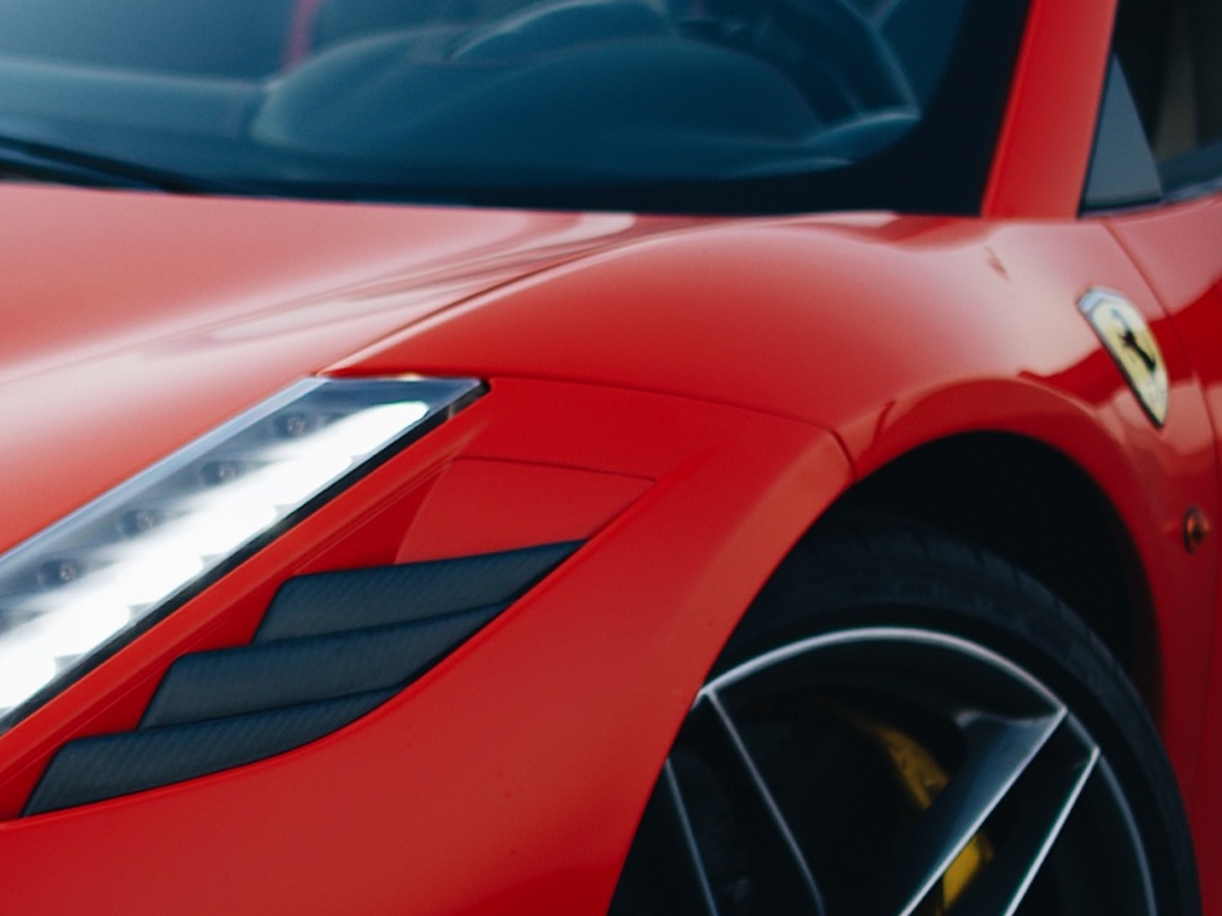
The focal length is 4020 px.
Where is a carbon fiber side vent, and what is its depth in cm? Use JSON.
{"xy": [296, 674], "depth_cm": 236.9}
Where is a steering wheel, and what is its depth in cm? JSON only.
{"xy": [763, 17], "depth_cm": 335.7}
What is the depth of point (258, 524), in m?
2.41
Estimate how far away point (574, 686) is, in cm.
243.3
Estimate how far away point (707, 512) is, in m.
2.51
